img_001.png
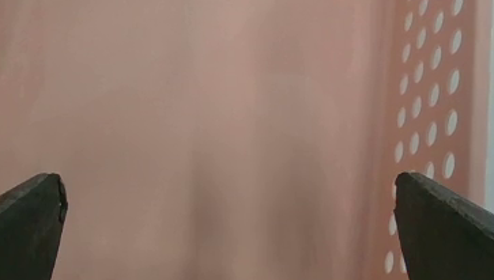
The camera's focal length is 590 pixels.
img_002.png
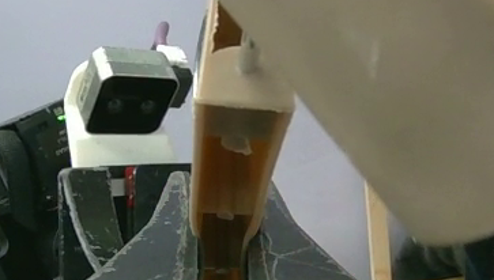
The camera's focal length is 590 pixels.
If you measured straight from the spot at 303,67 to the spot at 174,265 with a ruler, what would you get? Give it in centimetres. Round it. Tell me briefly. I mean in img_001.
I get 11cm.
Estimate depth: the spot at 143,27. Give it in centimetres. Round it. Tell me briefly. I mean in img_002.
The spot at 143,27 sits about 73cm away.
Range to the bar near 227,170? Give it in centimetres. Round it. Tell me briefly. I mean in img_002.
It's roughly 10cm from the lens.
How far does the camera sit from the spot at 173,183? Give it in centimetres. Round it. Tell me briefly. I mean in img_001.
Somewhere near 25cm.
